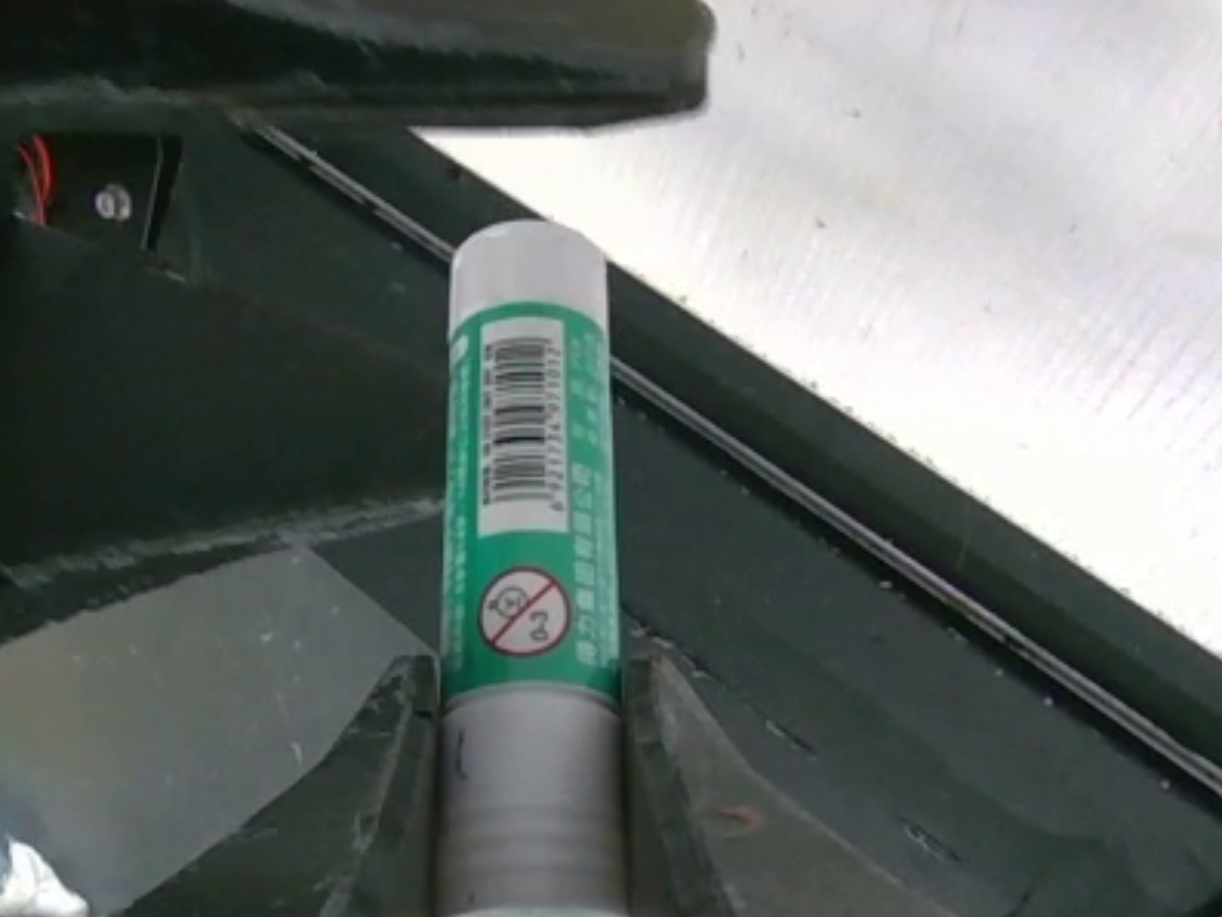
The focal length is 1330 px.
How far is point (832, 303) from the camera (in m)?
0.355
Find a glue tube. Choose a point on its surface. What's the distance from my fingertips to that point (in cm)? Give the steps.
Where the fingertips would meet: pixel (538, 679), depth: about 14.9 cm
Glue tube: pixel (506, 663), depth: about 13.2 cm
Forward = object depth - fingertip depth = 13.2 - 14.9 = -1.7 cm
Right of the fingertips: about -0.3 cm
Down from the fingertips: about -0.4 cm
Total distance = sqrt(forward^2 + right^2 + down^2) = sqrt((-1.7)^2 + (-0.3)^2 + (-0.4)^2) = 1.8 cm
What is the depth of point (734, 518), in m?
0.399
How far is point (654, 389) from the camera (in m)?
0.399
